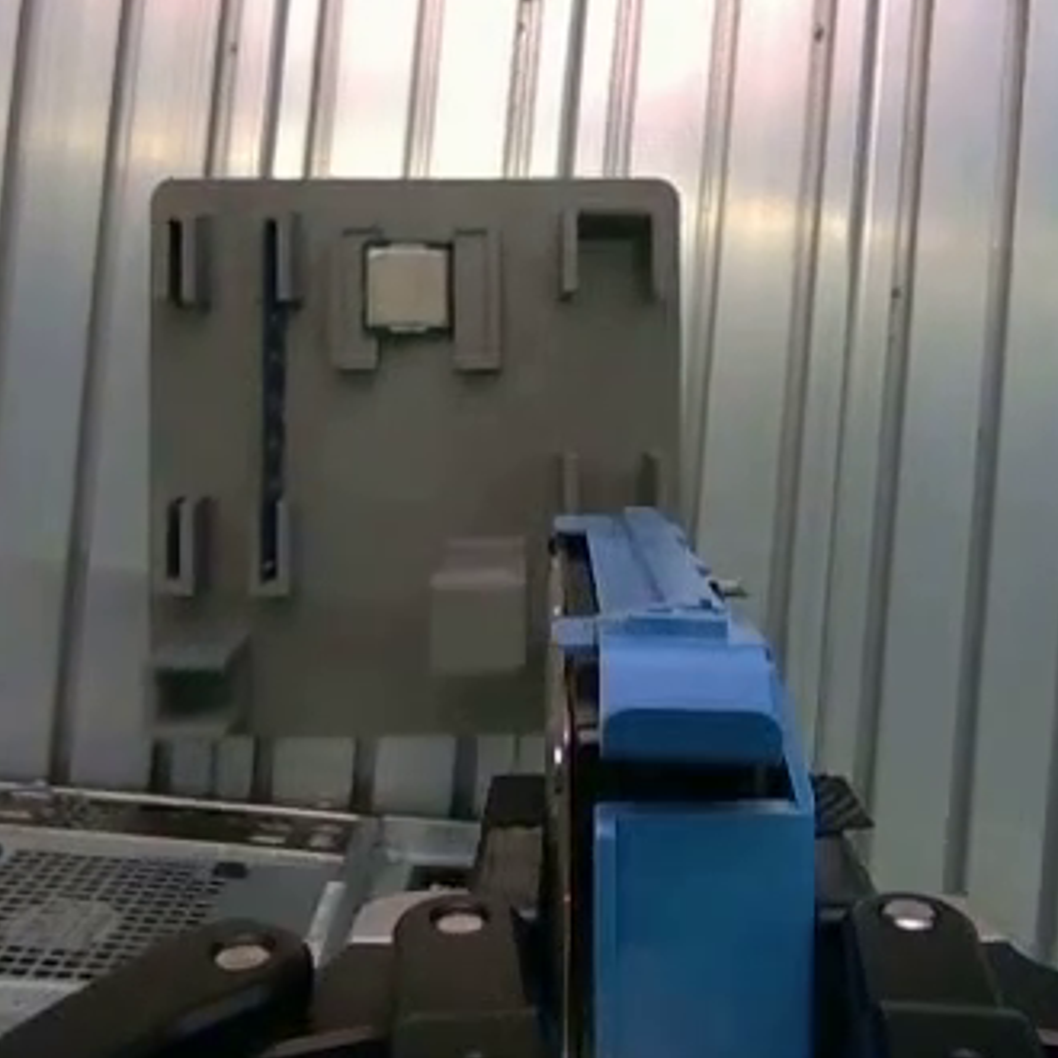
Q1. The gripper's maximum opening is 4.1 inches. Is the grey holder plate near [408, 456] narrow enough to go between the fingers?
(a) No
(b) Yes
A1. a

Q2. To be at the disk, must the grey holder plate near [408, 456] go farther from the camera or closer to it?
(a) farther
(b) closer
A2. b

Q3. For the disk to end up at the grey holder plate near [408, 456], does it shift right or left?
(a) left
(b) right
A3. a

